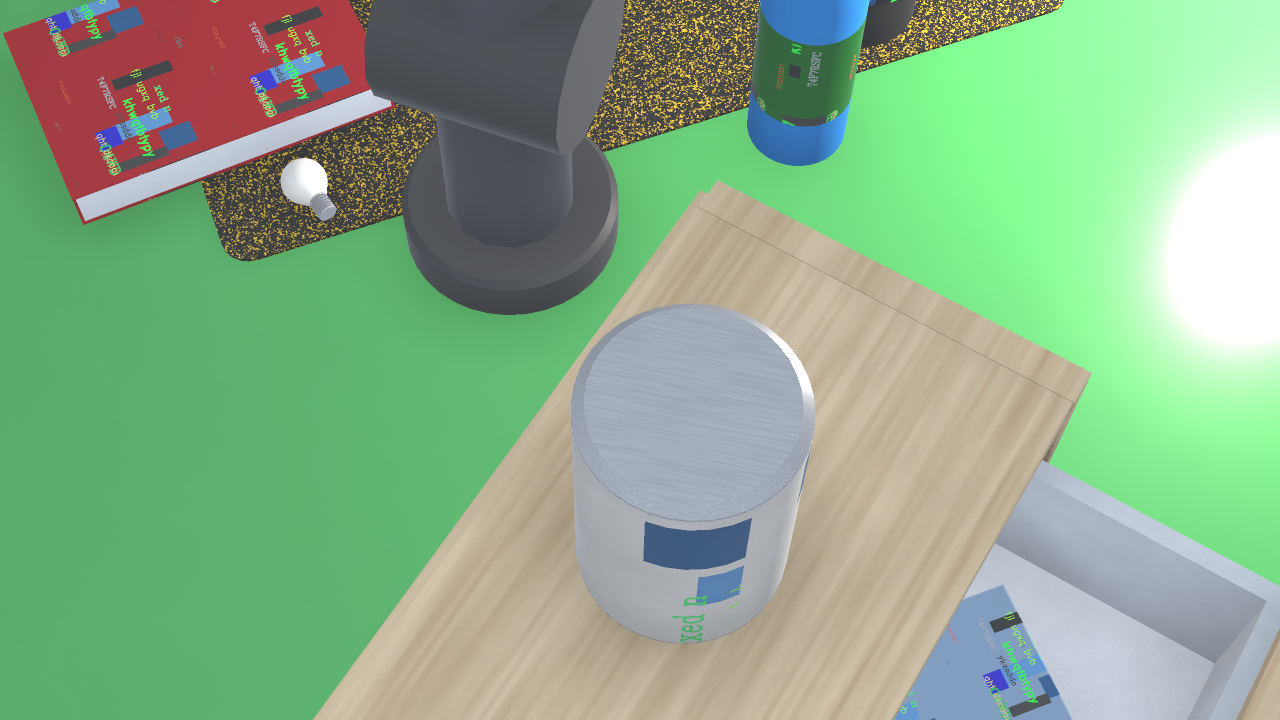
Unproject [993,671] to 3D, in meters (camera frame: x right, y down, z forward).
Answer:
(0.135, 0.119, 0.708)

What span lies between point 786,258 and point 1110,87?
0.521 meters

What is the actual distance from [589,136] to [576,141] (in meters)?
0.175

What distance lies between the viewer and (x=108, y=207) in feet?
3.587

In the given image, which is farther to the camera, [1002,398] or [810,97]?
[810,97]

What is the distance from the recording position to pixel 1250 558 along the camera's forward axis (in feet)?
3.294

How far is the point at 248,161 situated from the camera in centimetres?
111.6

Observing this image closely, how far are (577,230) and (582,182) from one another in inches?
1.30

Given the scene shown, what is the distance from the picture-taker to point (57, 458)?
1022 millimetres

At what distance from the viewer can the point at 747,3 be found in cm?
118.2

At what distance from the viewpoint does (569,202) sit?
1057 millimetres

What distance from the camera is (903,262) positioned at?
1092 mm

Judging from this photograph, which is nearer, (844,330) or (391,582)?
(844,330)

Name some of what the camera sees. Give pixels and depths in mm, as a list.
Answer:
- can [688,469]: 546 mm

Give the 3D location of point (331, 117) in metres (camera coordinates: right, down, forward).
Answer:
(-0.186, -0.146, 1.120)

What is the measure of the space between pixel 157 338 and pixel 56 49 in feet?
0.663

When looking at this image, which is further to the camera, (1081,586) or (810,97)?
(810,97)

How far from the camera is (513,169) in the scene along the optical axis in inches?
38.71
